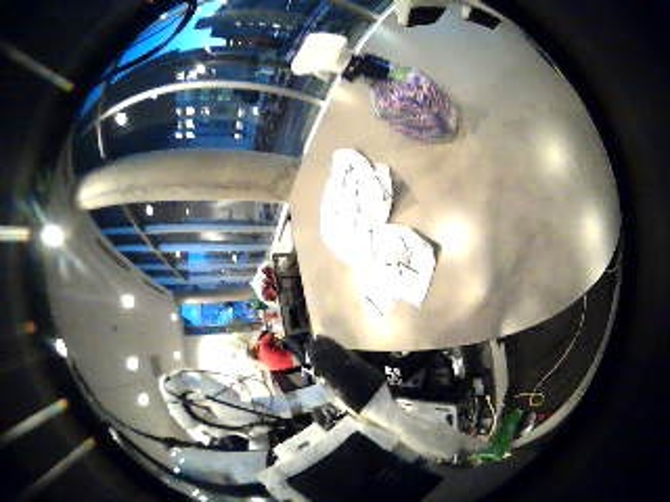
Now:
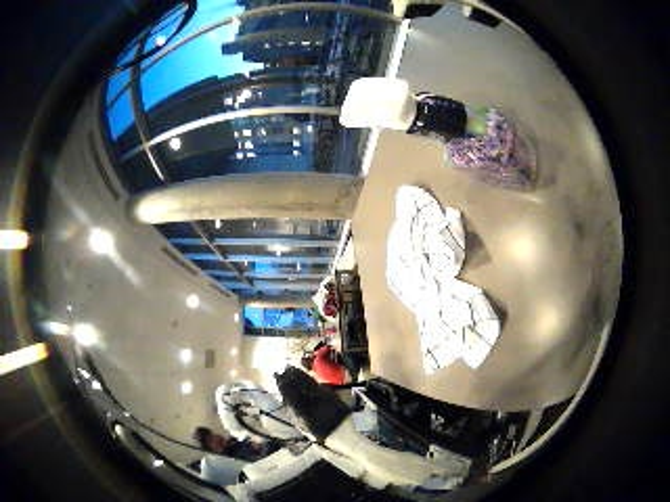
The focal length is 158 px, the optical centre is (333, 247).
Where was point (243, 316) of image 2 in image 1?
[181, 316]
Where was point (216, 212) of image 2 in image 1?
[149, 192]
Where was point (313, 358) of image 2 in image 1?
[257, 348]
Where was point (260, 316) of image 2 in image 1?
[198, 314]
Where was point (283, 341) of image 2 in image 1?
[226, 338]
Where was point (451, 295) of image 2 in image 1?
[383, 239]
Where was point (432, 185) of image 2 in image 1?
[364, 147]
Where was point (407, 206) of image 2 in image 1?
[341, 166]
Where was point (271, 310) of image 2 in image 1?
[209, 306]
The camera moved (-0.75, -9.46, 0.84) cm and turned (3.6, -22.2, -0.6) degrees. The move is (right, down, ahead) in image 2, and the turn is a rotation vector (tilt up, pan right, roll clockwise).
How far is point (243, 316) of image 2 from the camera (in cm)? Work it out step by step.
In image 1: (181, 316)
Lens distortion: too large to triangulate
Depth ≈ 607.7 cm
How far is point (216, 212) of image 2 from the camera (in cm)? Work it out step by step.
In image 1: (149, 192)
Lens distortion: too large to triangulate
Depth ≈ 166.2 cm
